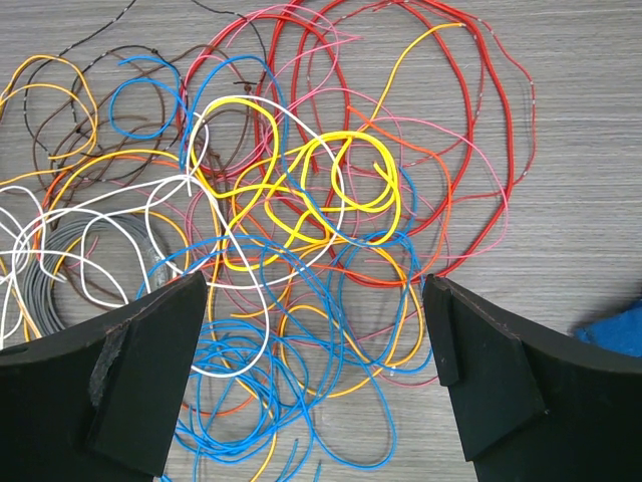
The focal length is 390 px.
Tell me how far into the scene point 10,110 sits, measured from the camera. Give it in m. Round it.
0.33 m.
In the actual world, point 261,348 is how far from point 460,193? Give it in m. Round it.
0.18 m.
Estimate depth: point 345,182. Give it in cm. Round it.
30 cm.
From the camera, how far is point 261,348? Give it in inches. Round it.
11 in.
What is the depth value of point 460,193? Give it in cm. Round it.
29 cm.
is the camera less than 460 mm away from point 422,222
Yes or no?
Yes.
